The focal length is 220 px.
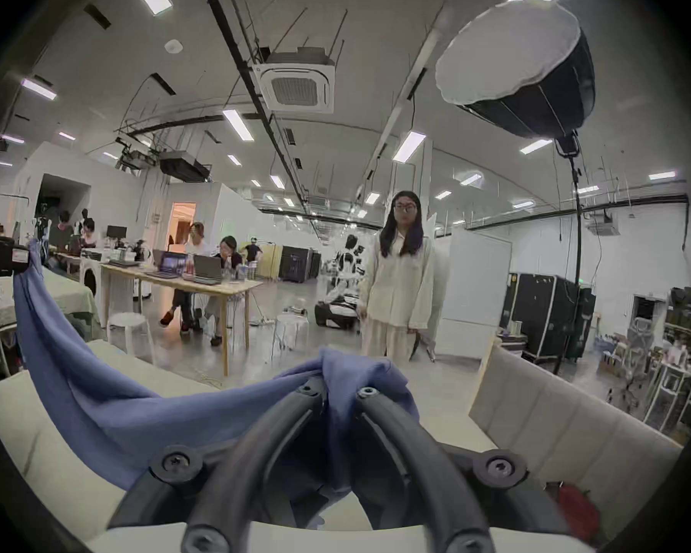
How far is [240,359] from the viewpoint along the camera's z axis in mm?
1857

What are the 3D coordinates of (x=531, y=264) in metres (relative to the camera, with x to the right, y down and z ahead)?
(5.559, -0.394, 4.977)

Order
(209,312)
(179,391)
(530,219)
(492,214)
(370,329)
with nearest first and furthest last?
(179,391) → (370,329) → (209,312) → (530,219) → (492,214)

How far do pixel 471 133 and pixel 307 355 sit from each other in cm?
599.6

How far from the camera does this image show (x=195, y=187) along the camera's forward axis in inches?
221.26

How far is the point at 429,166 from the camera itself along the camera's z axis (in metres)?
5.308

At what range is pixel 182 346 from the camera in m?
1.766

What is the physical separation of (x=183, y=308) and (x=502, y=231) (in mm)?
9005

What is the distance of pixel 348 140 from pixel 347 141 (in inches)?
3.49

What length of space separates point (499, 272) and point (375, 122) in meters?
4.682

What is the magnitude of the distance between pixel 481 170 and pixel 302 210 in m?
6.516

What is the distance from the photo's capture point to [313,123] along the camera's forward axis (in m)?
5.130

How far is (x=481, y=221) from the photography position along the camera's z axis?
6633 millimetres

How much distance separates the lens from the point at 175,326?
7.008ft

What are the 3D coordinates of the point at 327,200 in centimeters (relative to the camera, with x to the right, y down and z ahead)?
(-68.6, -292.8, 803.2)

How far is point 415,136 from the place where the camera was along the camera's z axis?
10.049 feet

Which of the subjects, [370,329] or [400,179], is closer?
[370,329]

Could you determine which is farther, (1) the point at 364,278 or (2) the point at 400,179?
(2) the point at 400,179

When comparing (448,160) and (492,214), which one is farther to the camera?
(492,214)

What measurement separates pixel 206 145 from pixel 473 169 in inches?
341.30

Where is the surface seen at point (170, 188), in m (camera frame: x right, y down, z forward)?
(-5.945, -3.045, 5.485)

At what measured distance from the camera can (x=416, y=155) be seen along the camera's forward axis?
5.343m

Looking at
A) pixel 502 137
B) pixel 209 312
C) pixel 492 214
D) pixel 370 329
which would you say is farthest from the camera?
pixel 492 214
